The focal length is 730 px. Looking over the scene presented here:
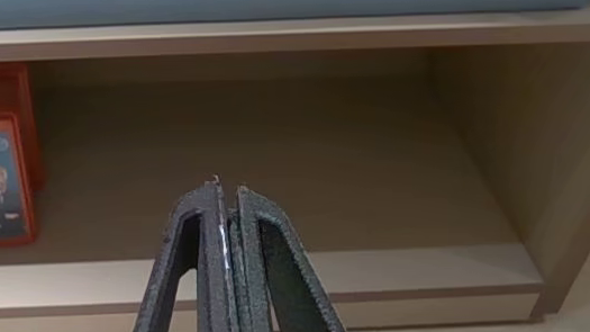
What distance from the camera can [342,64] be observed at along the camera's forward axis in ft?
4.258

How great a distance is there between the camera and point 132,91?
48.58 inches

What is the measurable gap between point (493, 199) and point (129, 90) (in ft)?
1.963

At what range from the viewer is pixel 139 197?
40.76 inches

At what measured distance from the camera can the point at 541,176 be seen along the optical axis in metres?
1.002

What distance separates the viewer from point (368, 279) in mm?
961

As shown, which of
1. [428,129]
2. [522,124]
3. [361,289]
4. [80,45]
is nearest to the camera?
[80,45]

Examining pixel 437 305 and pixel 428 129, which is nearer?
pixel 437 305

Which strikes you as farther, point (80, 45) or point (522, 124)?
point (522, 124)

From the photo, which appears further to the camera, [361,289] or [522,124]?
[522,124]

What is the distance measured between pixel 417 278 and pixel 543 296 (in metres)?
0.168

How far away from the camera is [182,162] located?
110.3cm

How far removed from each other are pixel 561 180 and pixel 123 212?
1.840 feet

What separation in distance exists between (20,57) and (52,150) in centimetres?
44.5

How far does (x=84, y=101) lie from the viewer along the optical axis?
47.24 inches

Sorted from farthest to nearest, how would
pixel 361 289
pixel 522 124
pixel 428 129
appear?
pixel 428 129, pixel 522 124, pixel 361 289

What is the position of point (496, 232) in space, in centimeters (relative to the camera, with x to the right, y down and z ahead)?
(26.8, 9.3, 105.6)

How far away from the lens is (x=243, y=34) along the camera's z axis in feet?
2.325

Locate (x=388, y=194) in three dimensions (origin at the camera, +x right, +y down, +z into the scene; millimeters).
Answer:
(129, 42, 1094)

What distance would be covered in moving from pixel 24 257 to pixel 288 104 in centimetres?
51.9

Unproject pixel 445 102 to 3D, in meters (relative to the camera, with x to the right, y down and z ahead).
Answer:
(0.235, -0.098, 1.258)

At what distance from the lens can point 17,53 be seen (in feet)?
2.196

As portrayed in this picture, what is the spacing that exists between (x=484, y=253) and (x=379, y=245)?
0.450ft
